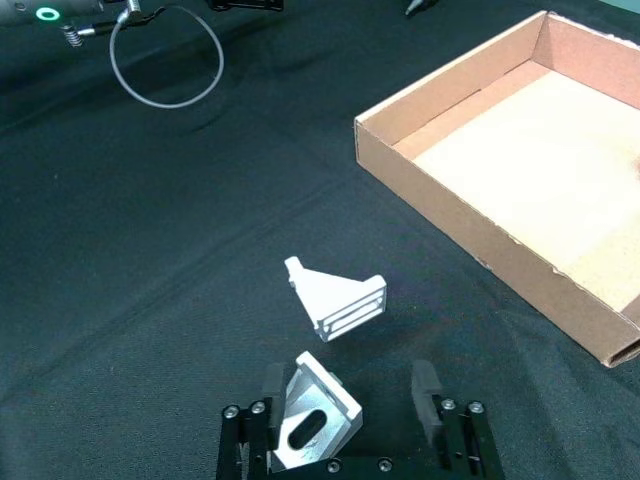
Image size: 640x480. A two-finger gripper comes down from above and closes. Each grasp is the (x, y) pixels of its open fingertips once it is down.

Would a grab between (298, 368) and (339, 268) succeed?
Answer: Yes

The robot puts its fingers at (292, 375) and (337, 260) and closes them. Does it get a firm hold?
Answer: Yes

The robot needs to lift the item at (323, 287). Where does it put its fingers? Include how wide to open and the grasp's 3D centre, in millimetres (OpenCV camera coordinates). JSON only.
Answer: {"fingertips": [[281, 329], [395, 278]], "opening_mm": 71, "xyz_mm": [12, 35, 223]}

